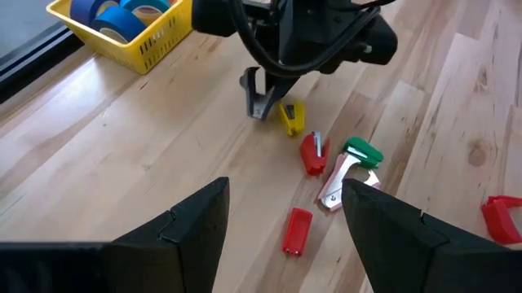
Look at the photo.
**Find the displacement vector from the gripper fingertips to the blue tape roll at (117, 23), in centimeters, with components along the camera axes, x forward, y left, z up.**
(15.5, 15.8, 14.7)

